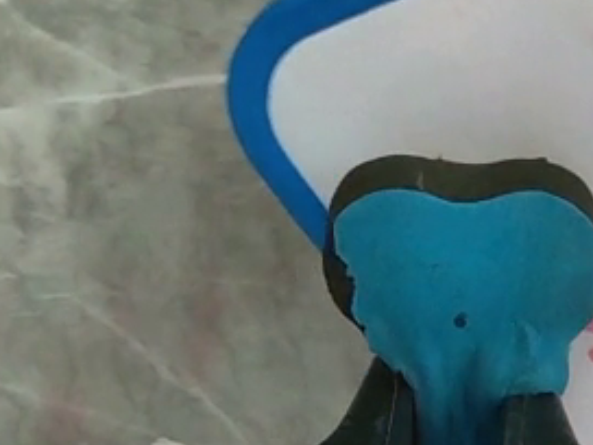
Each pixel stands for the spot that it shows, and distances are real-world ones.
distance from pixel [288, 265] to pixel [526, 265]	109 mm
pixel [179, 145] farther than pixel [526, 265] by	97 mm
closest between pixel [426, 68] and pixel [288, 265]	pixel [426, 68]
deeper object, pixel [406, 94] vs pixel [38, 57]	pixel [38, 57]
